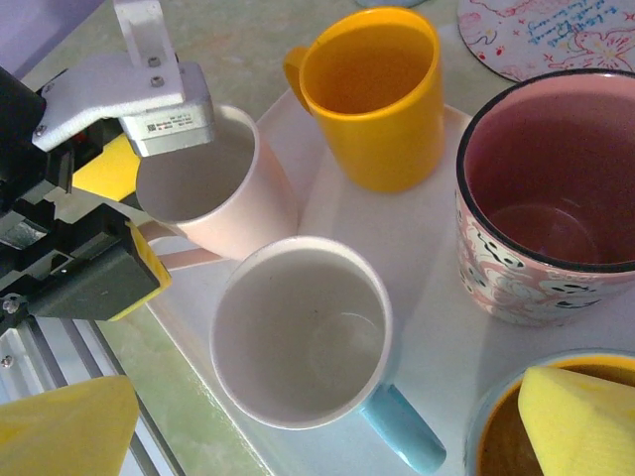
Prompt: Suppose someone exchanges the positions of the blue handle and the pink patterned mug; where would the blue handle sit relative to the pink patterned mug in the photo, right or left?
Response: right

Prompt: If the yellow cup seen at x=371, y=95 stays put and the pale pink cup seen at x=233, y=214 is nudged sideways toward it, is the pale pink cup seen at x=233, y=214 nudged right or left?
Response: right

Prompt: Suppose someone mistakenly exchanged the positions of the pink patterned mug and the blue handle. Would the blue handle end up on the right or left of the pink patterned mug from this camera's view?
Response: right

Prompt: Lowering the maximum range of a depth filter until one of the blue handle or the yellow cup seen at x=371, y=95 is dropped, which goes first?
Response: the yellow cup

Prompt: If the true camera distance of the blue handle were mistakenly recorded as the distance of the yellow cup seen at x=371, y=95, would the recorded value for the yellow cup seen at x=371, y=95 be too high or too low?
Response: too low

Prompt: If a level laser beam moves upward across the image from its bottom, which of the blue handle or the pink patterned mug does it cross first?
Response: the blue handle

